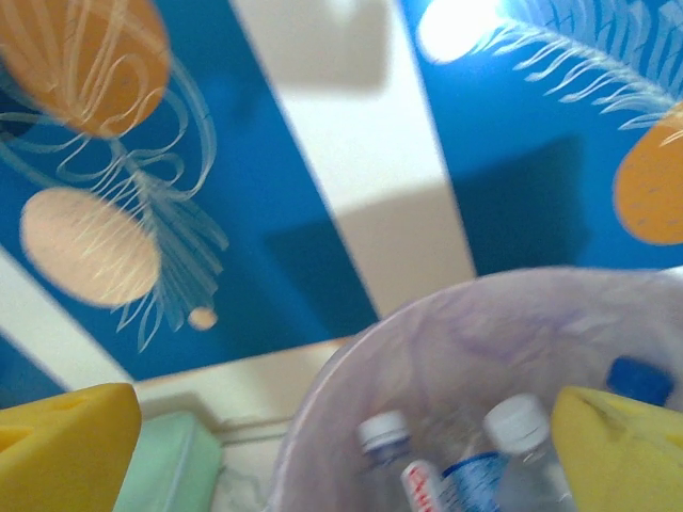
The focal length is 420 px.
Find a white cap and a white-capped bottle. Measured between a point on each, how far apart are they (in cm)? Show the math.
White cap: pixel (518, 424), depth: about 22.5 cm
White-capped bottle: pixel (535, 485), depth: about 21.8 cm
Gap across the image: about 3.0 cm
Depth gap = 22.5 - 21.8 = 0.7 cm
Total distance = sqrt(gap across the image^2 + depth gap^2) = sqrt(3.0^2 + 0.7^2) = 3.1 cm
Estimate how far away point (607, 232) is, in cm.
42.4
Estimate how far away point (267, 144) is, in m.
0.407
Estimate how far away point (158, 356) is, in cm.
61.1
